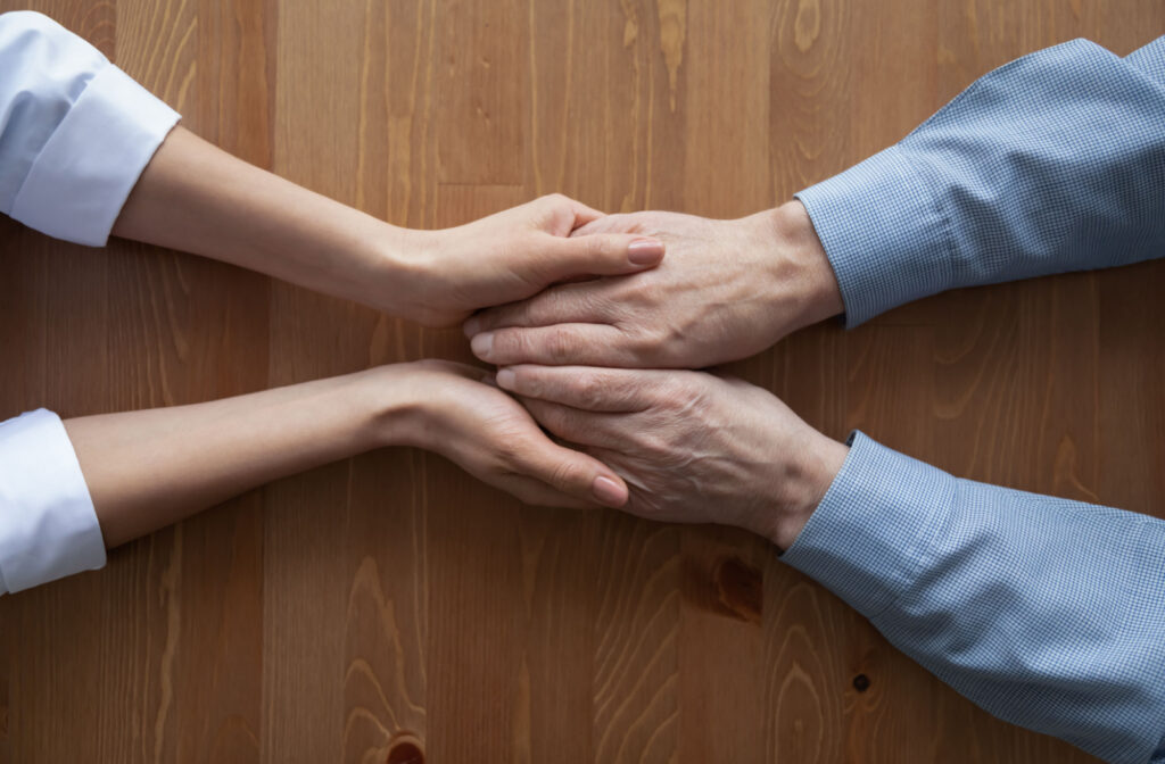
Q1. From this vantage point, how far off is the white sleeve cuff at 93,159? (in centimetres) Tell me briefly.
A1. From the viewpoint of this photo, the white sleeve cuff at 93,159 is 46.1 cm away.

